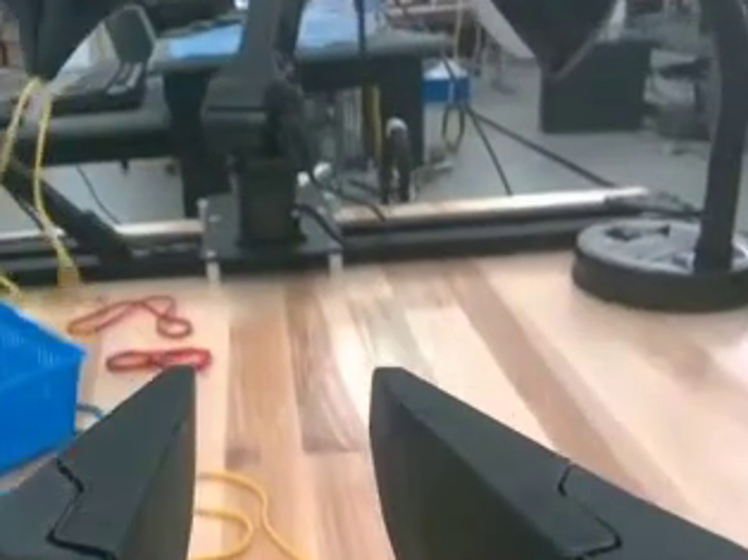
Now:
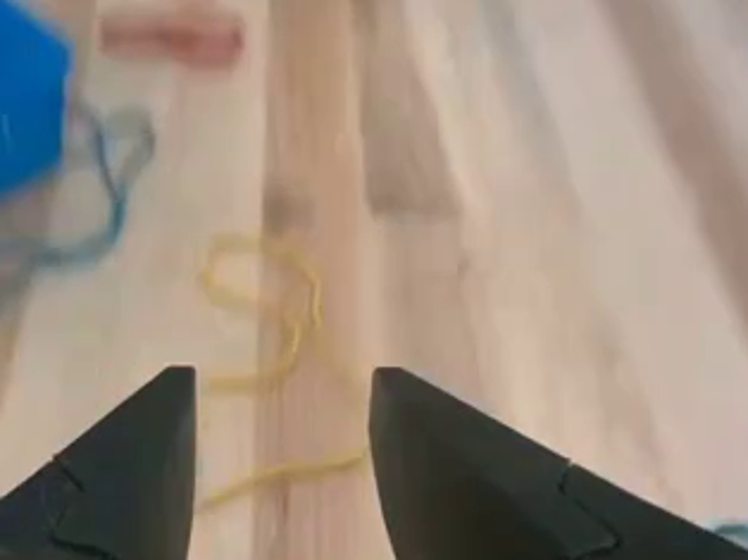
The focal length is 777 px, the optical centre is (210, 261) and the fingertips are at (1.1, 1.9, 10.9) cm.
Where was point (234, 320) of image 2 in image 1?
[205, 521]
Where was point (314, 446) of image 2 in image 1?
out of view
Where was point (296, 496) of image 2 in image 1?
out of view
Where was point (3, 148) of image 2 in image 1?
[34, 418]
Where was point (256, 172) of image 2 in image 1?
[219, 433]
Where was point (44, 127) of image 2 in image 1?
[64, 406]
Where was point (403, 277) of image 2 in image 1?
[330, 490]
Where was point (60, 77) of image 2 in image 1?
[75, 375]
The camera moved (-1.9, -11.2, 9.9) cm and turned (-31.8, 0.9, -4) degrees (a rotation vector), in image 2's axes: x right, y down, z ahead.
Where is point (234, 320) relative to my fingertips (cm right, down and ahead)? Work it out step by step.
Match in image 1: (205, 521)
Lens distortion: small
Corrected for the turn = (205, 521) rotated by (31.8, -0.9, 4) degrees = (190, 76)
Parallax in y = 76 - 320 = -244 px
Pixels from centre = 76 - 261 = -185 px
Depth = (focal length * move down - pixels from centre * move ahead) / parallax = (777 * (-11.2) - (-185) * 9.9) / (-244) = (-8702.4 - (-1831.5)) / (-244) = -6870.9 / (-244) = 28.2 cm
Right of the camera = (x - centre x) * depth / focal length = (234 - 210) * 28.2 / 777 = 0.9 cm
Down from the camera = (y - centre y) * depth / focal length = (320 - 261) * 28.2 / 777 = 2.1 cm
Offset = (right, down, depth) - fingertips = (0.9, 2.1, 28.2) - (1.1, 1.9, 10.9) = (-0.2, 0.2, 17.3) cm
Is that point where the fingertips would close? no
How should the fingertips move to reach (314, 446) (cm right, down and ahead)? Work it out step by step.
Match in image 1: out of view, so can't triangulate
Estimated depth: about 25.3 cm
Right of the camera = (x - centre x) * depth / focal length = (314 - 210) * 25.3 / 777 = 3.4 cm
Down from the camera = (y - centre y) * depth / focal length = (446 - 261) * 25.3 / 777 = 6.0 cm
Offset = (right, down, depth) - fingertips = (3.4, 6.0, 25.3) - (1.1, 1.9, 10.9) = (2.3, 4.1, 14.4) cm
Is that point where the fingertips would close? no
